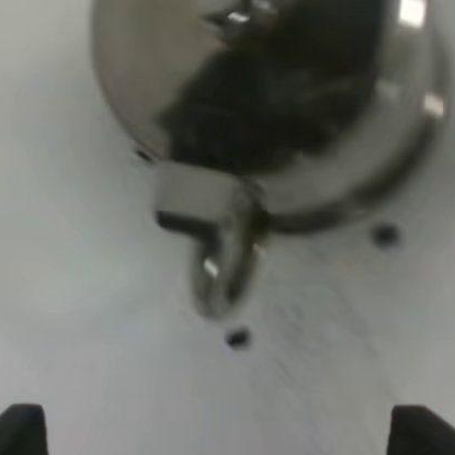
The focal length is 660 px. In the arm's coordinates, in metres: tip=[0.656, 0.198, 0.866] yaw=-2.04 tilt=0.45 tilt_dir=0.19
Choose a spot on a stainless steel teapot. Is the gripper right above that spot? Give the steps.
Stainless steel teapot: pixel (283, 114)
Going straight down, the gripper lands at: (308, 333)
Gap right in the picture ≈ 0.004 m
Gap up in the picture ≈ 0.065 m
Picture right, in the arm's axes = (cos(yaw), sin(yaw)) = (cos(-2.04), sin(-2.04)) = (-0.452, -0.892)
Picture up, in the arm's axes = (-sin(yaw), cos(yaw)) = (0.892, -0.452)
Move = gap right × picture right + gap up × picture up = 0.004 × (-0.452, -0.892) + 0.065 × (0.892, -0.452) = (0.056, -0.033) m
Goal = tip + move = (0.656, 0.198) + (0.056, -0.033) = (0.712, 0.165) m
Distance to move = √(0.056² + (-0.033)²) = 0.065 m
Lined up (within 0.02 m)? 0.065 ≥ 0.02, so no
